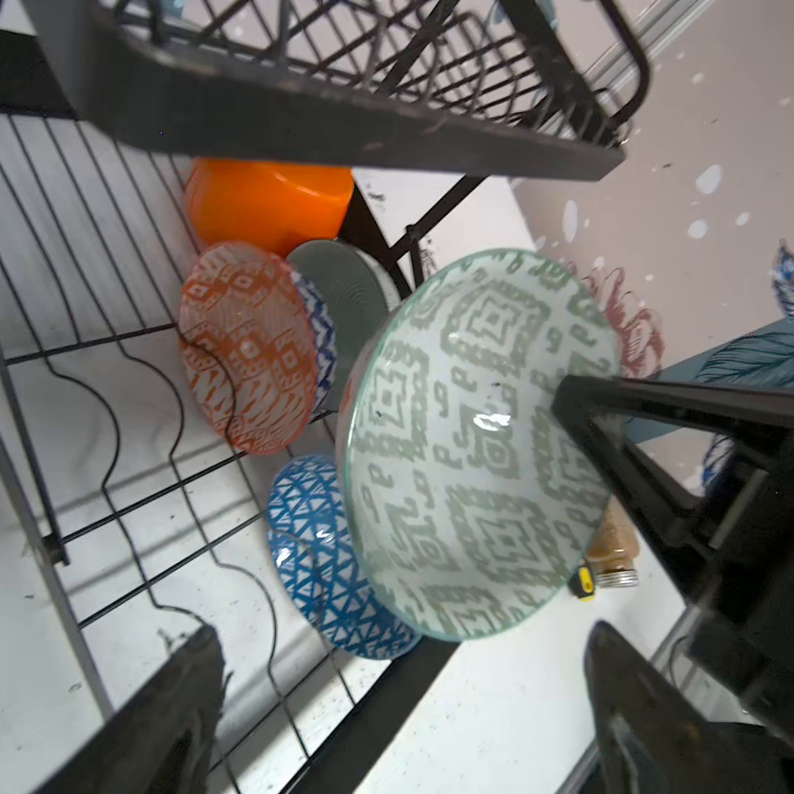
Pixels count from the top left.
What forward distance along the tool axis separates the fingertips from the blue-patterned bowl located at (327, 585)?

0.15 metres

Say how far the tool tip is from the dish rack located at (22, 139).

0.36 metres

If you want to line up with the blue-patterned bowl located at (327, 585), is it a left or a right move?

Left

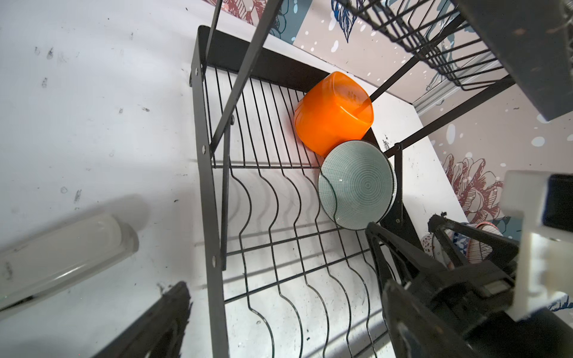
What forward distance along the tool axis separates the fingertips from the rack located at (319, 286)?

0.10 metres

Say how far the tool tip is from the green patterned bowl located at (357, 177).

0.23 metres

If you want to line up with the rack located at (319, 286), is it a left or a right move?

Right

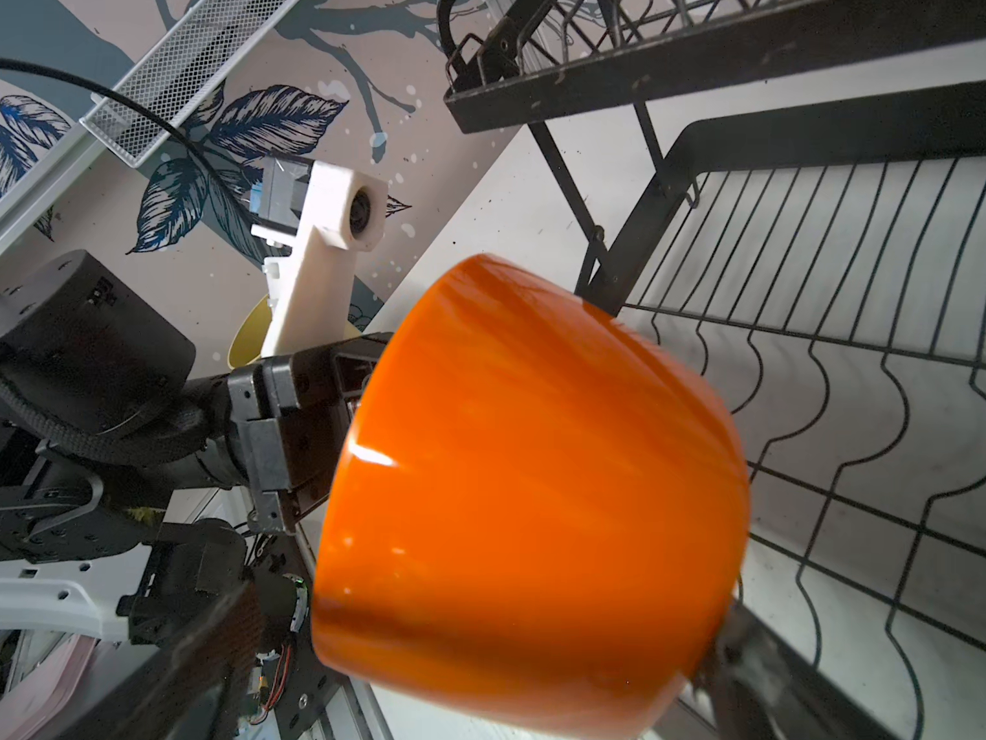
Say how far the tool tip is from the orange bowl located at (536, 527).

0.03 metres

